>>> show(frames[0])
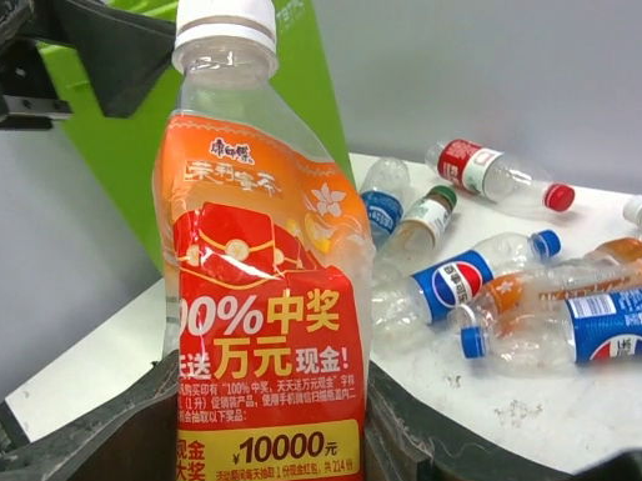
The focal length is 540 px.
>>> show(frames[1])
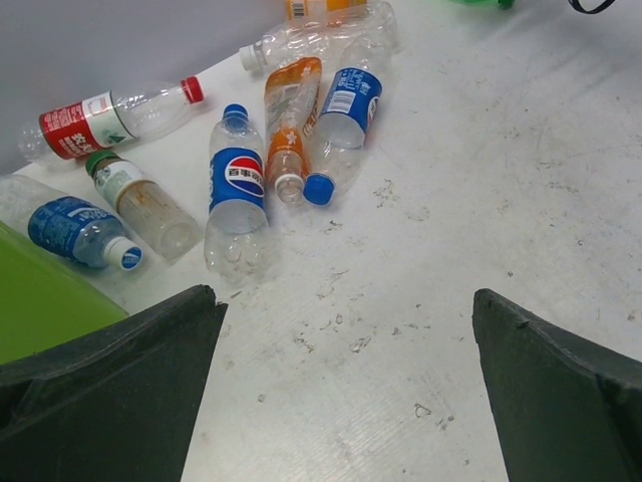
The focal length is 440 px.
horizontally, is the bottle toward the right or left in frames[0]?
right
